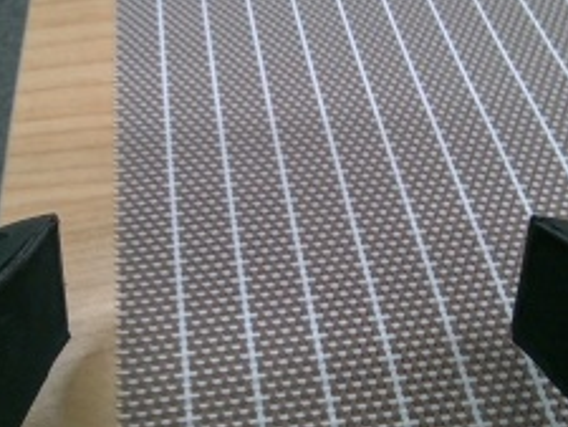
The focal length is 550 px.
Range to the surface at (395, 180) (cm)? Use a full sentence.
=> From the lens, the surface at (395, 180) is about 12.5 cm away.
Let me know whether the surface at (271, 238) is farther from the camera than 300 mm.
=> No
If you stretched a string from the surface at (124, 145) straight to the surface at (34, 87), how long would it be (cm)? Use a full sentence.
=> The straight-line distance between the surface at (124, 145) and the surface at (34, 87) is 3.3 cm.
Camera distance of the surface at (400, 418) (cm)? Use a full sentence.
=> Along the camera's viewing axis, the surface at (400, 418) is 9.8 cm out.
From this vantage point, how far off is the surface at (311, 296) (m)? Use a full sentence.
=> The surface at (311, 296) has a depth from the camera of 0.110 m.
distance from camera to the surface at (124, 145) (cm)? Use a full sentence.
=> The surface at (124, 145) appears at a camera distance of 12.8 cm.
